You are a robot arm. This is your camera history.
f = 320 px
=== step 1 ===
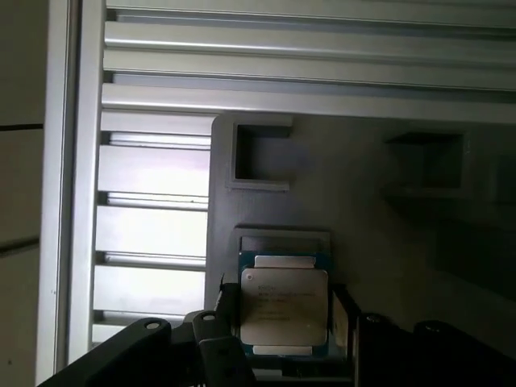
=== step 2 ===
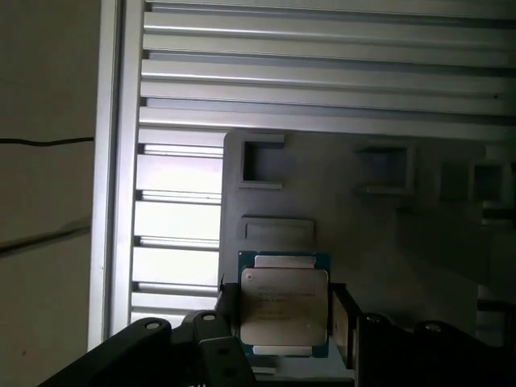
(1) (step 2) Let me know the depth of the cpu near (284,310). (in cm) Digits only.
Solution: 15.2
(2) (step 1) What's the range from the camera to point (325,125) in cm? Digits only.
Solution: 20.0
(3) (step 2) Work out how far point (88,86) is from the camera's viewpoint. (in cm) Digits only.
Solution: 109.1
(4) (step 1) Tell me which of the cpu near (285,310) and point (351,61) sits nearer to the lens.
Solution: cpu near (285,310)
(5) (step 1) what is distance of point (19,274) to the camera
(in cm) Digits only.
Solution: 105.4
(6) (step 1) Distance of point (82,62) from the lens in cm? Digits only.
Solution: 20.5
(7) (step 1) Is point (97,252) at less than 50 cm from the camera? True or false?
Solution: True.
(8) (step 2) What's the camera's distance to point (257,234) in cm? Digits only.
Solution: 25.5
